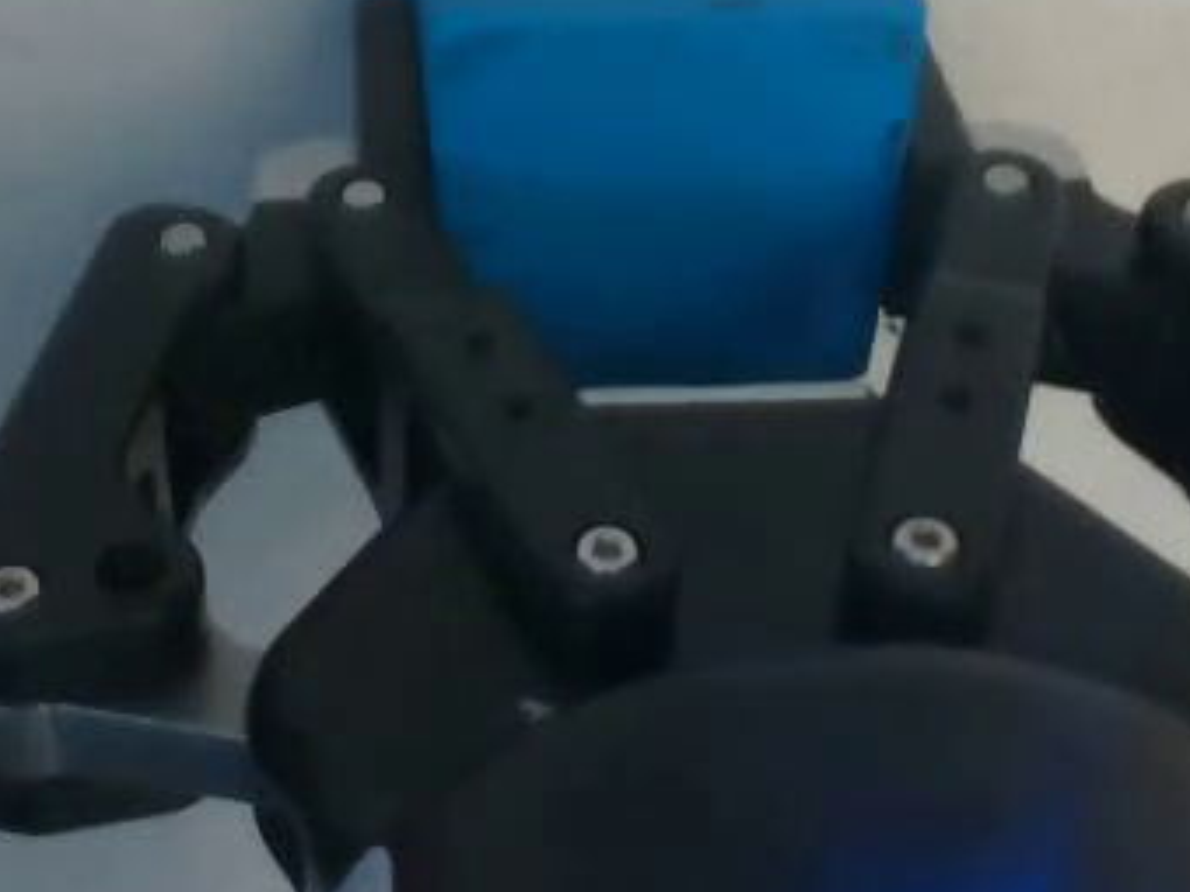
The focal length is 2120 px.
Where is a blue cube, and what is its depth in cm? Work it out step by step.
Location: (705, 176)
Edge pixels: (429, 104), (915, 88)
Span in pixels = √((915 − 429)² + (104 − 88)²) = 486 px
True span ≈ 4.6 cm
Distance = focal length × true span ÷ span in pixels = 2120 × 4.6 ÷ 486 = 20.1 cm
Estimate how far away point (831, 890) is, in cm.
10.9
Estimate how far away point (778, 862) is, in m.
0.111
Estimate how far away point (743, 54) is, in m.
0.200
